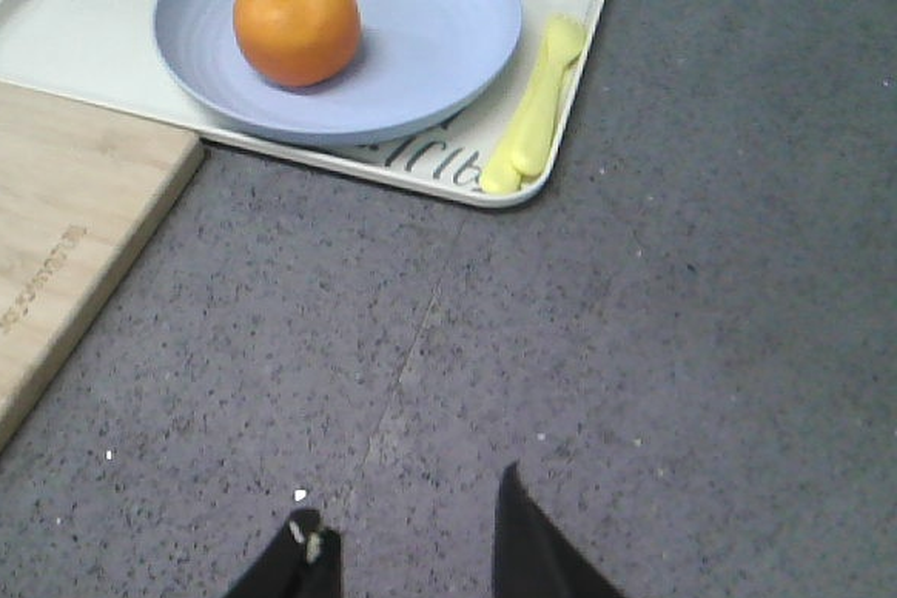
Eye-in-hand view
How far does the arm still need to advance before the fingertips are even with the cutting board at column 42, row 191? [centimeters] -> 31.9 cm
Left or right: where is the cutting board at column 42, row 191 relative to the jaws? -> Left
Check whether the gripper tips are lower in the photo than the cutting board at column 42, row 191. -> Yes
